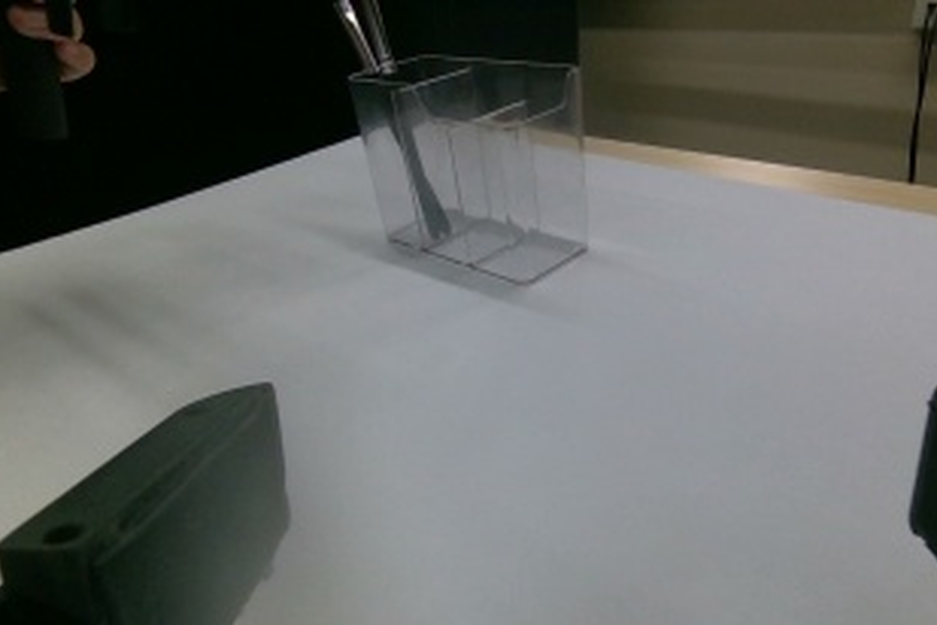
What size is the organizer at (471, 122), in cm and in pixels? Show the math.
Physical size ≈ 12.6 cm
Opposite edges: (462, 58), (476, 267)
Apparent size = √((476 − 462)² + (267 − 58)²) = 209 px
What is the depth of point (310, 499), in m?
0.239
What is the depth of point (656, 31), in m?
1.498
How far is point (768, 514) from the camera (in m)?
0.211
